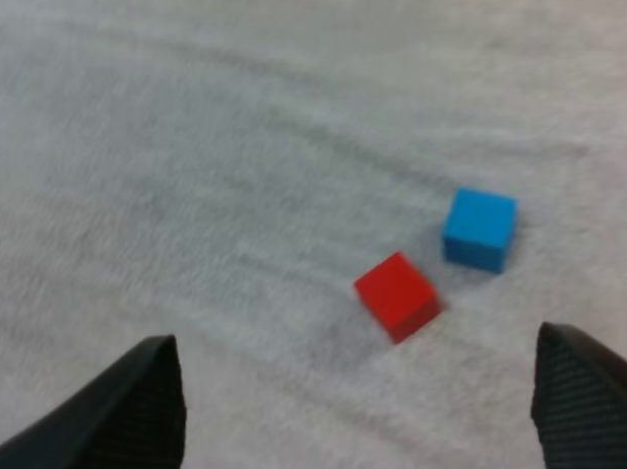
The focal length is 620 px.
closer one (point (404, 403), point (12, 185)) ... Point (404, 403).
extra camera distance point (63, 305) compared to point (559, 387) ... 15.0 inches.
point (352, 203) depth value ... 18.4 inches.
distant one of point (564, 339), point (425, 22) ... Point (425, 22).
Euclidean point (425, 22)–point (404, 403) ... 13.1 inches.
